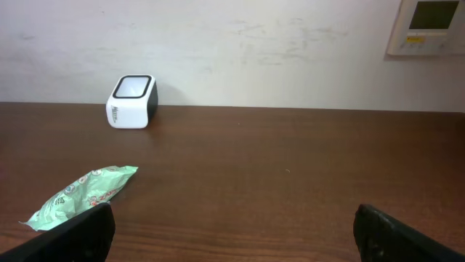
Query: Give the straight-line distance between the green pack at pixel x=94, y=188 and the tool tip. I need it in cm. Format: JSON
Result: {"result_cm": 30.0}
